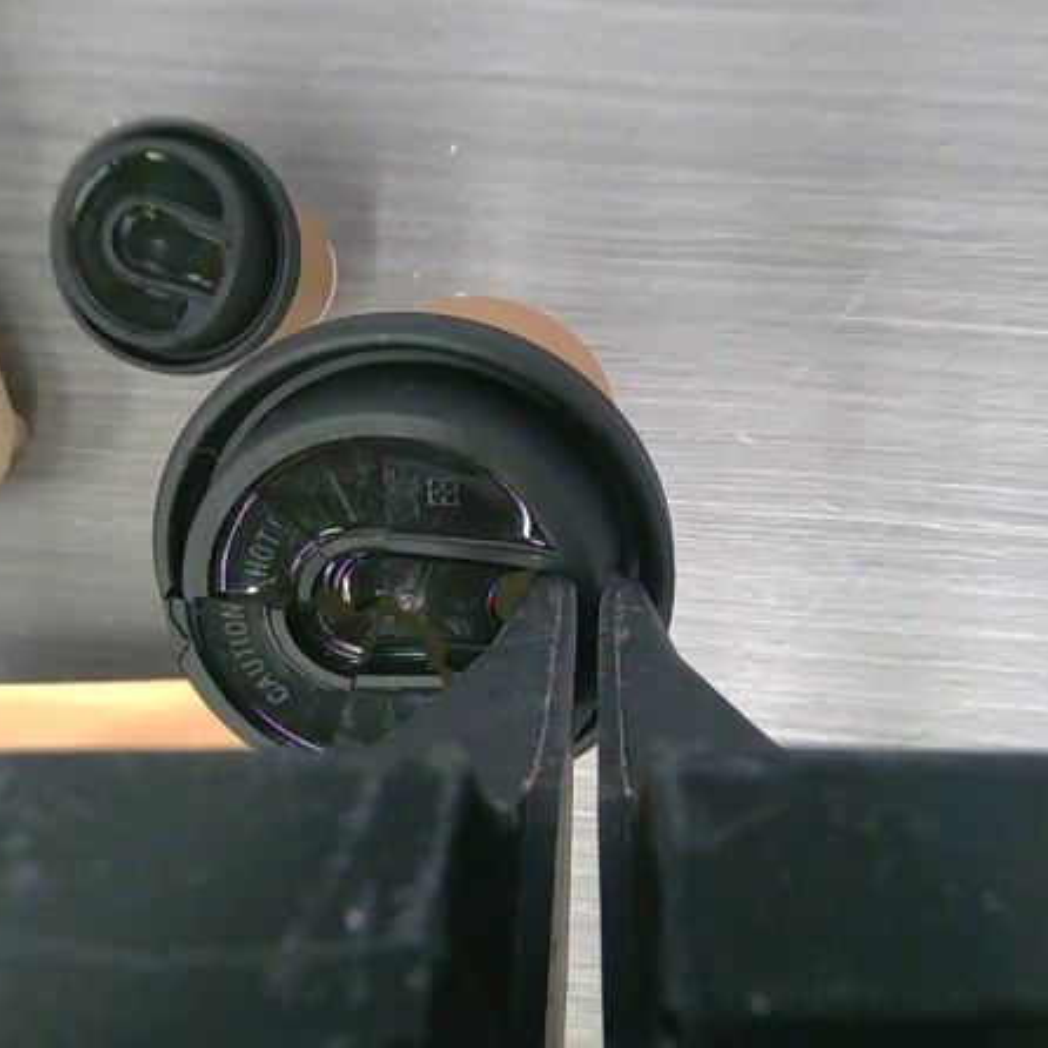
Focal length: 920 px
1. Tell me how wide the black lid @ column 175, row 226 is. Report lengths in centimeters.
8.4 cm
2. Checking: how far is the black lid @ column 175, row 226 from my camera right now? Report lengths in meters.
0.317 m
